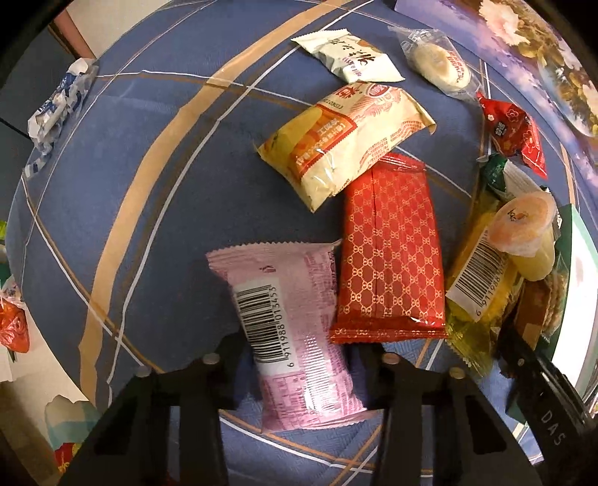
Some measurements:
> From where this photo was taken, how far away is pixel (286, 273) (cm)?
Measured from the camera, pixel (286, 273) is 9 centimeters away.
> How far is pixel (286, 273) to pixel (413, 200) (cm)?
Pixel (286, 273) and pixel (413, 200) are 9 centimeters apart.
> Now find how far pixel (449, 316) is from pixel (349, 405). Answer in cm.
Pixel (449, 316) lies at a distance from pixel (349, 405) of about 7 centimeters.
> the depth at pixel (427, 281) (cm)?
From the viewpoint of this photo, pixel (427, 281) is 10 centimeters away.
